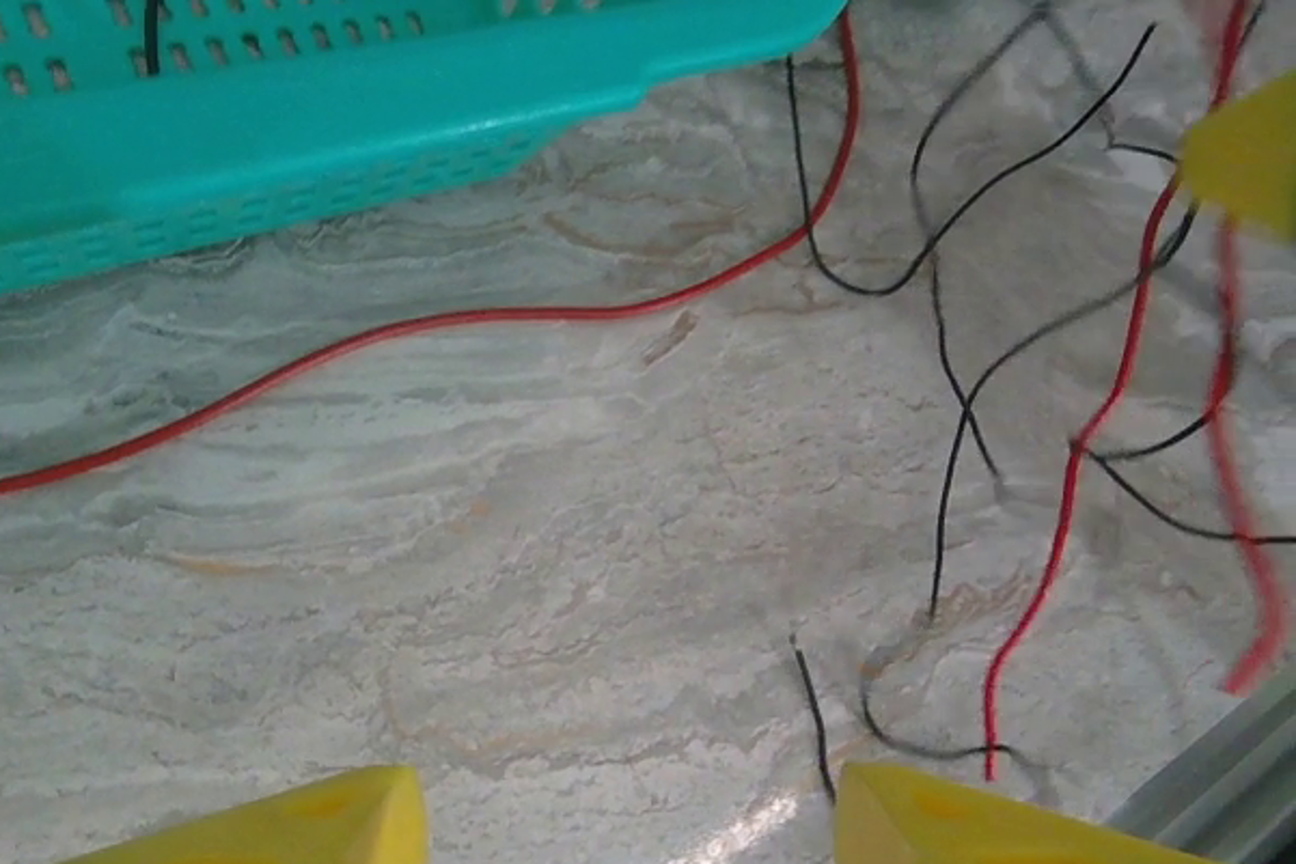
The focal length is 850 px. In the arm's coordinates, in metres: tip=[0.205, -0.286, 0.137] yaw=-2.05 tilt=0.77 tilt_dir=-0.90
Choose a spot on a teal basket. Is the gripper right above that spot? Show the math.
Teal basket: at (311, 98)
Spot straight below the gripper: (439, 751)
Error right in the image ≈ -0.040 m
Error up in the image ≈ 0.091 m
Image right, in the arm's axes = (cos(yaw), sin(yaw)) = (cos(-2.05), sin(-2.05)) = (-0.461, -0.887)
Image up, in the arm's axes = (-sin(yaw), cos(yaw)) = (0.887, -0.461)
Move = error right * image right + error up * image up = -0.040 * (-0.461, -0.887) + 0.091 * (0.887, -0.461) = (0.099, -0.006) m
Goal = tip + move = (0.205, -0.286) + (0.099, -0.006) = (0.304, -0.292) m
Length of the move = sqrt(0.099^2 + (-0.006)^2) = 0.099 m
Lined up (within 0.02 m)? 0.099 >= 0.02, so no
